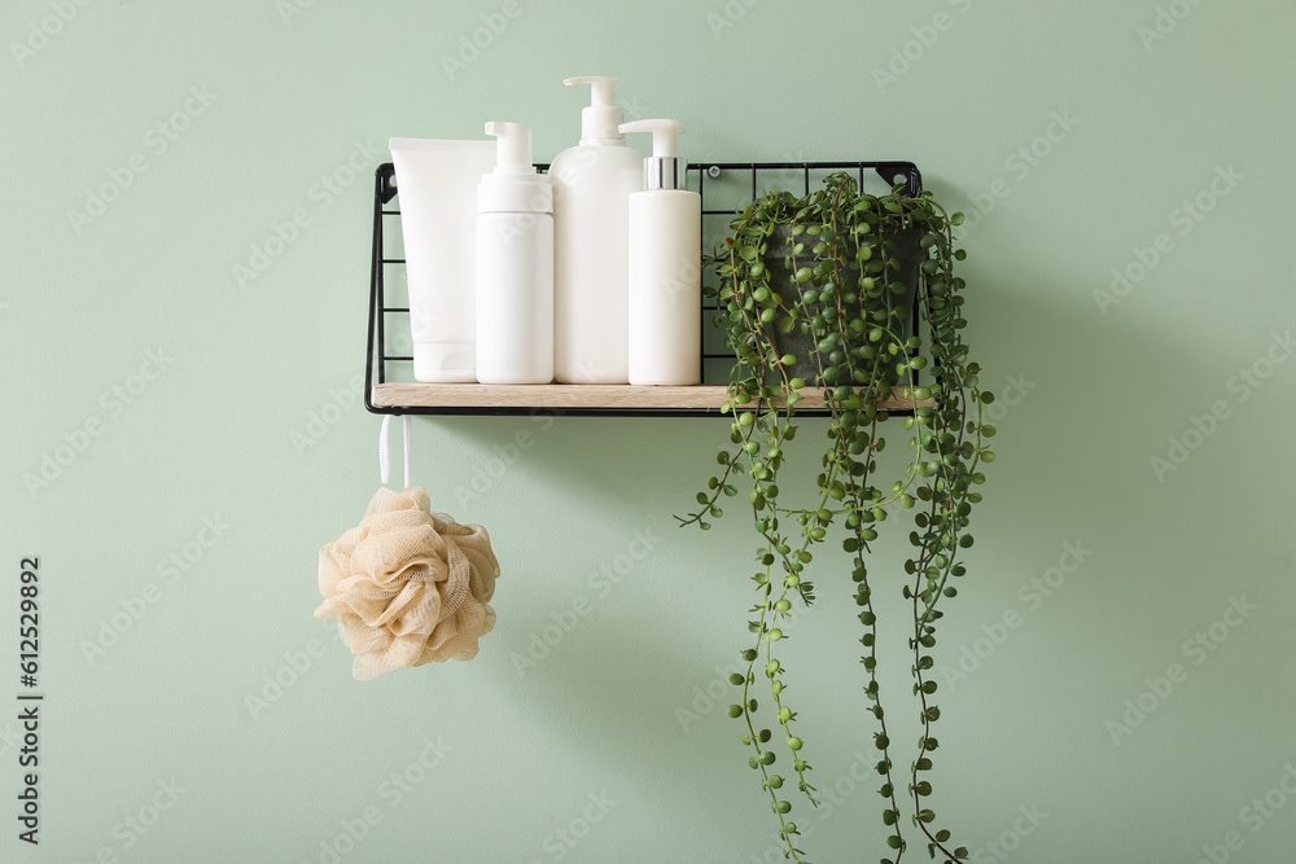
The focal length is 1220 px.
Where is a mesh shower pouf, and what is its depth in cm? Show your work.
Position in the image: (408, 586)
Opposite edges: (354, 674), (458, 523)
Size in pixels = sqrt((458 - 354)**2 + (674 - 523)**2) = 183 px
Actual size ~ 12.8 cm
Distance = focal length * actual size / size in pixels = 1220 * 12.8 / 183 = 85.3 cm
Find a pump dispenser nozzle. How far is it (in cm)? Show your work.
Position in the image: (513, 175)
Opposite edges: (506, 123), (519, 211)
Size in pixels = sqrt((519 - 506)**2 + (211 - 123)**2) = 89 px
Actual size ~ 6.1 cm
Distance = focal length * actual size / size in pixels = 1220 * 6.1 / 89 = 83.6 cm
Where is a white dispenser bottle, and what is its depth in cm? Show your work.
Position in the image: (594, 245)
Opposite edges: (589, 382), (599, 79)
Size in pixels = sqrt((599 - 589)**2 + (382 - 79)**2) = 303 px
Actual size ~ 21.2 cm
Distance = focal length * actual size / size in pixels = 1220 * 21.2 / 303 = 85.4 cm
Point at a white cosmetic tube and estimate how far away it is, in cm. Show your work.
Position in the image: (442, 250)
Opposite edges: (439, 141), (445, 382)
Size in pixels = sqrt((445 - 439)**2 + (382 - 141)**2) = 241 px
Actual size ~ 17.0 cm
Distance = focal length * actual size / size in pixels = 1220 * 17.0 / 241 = 86.1 cm
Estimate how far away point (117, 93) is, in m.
0.951
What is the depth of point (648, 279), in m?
0.835
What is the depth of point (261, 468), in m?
0.962
